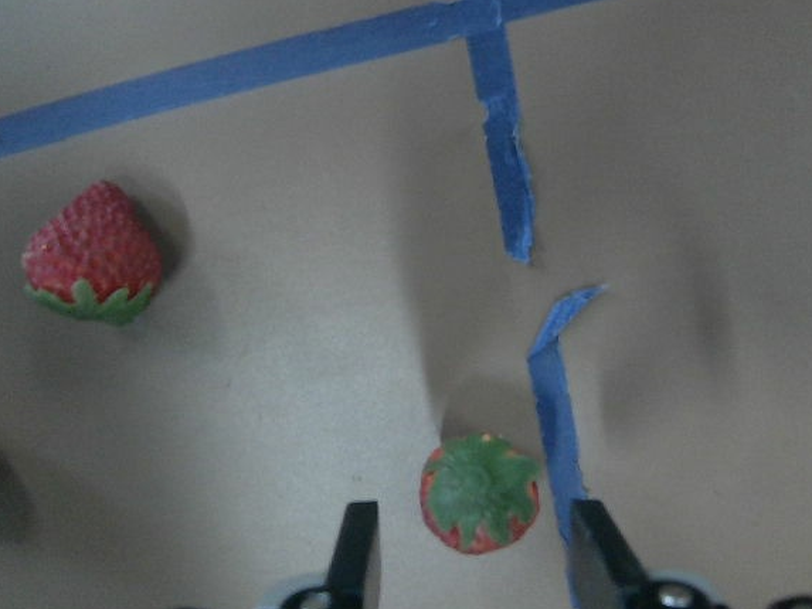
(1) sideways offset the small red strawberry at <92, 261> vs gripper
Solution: Left 9.2 centimetres
